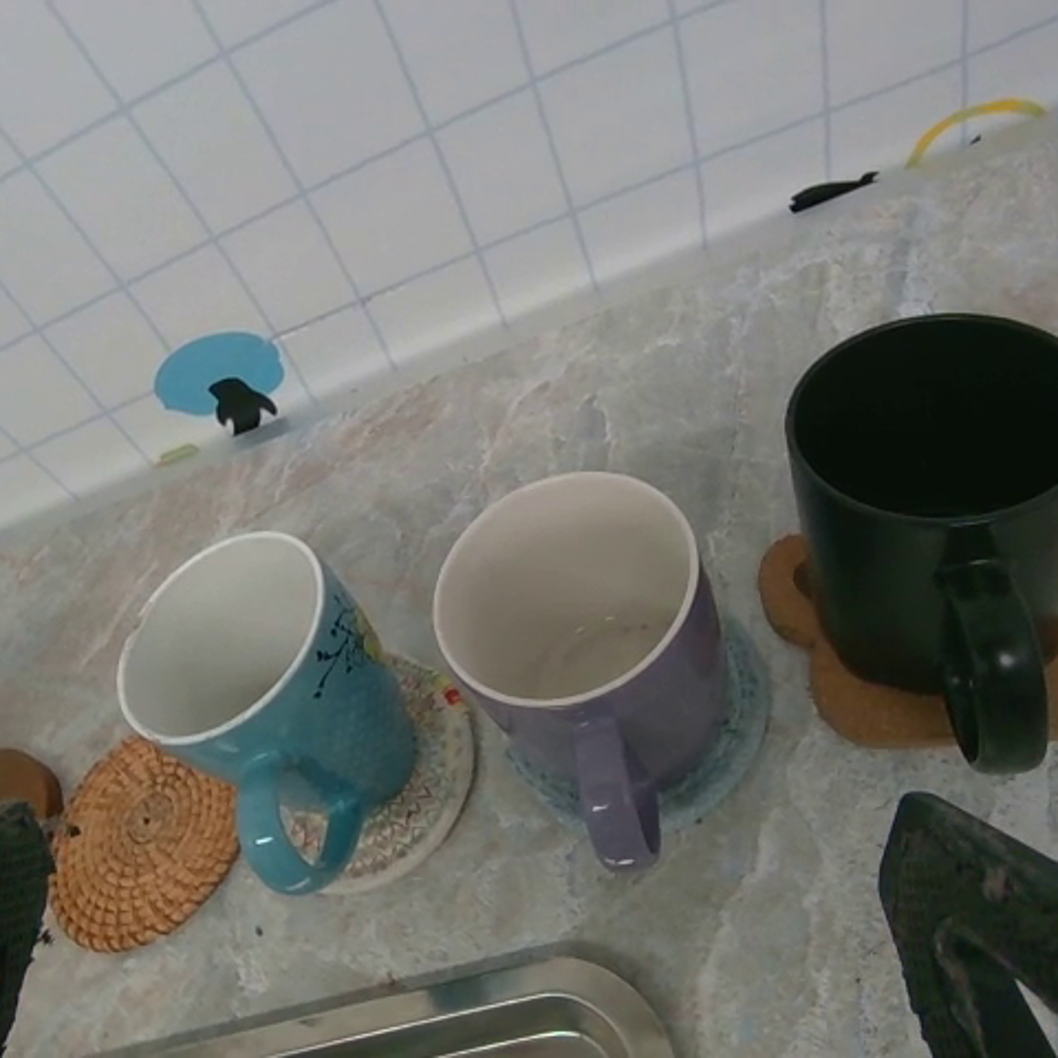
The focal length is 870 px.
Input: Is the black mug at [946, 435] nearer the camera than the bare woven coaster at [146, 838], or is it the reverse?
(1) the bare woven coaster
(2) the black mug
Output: (2) the black mug
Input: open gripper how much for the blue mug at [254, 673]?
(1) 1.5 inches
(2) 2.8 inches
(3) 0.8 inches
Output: (2) 2.8 inches
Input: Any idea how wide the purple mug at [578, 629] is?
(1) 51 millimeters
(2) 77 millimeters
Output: (2) 77 millimeters
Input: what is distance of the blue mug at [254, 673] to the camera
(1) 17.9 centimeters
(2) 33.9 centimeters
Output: (2) 33.9 centimeters
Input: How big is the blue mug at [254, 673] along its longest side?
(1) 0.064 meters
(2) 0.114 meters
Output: (2) 0.114 meters
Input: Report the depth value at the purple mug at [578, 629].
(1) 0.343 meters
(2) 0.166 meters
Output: (1) 0.343 meters
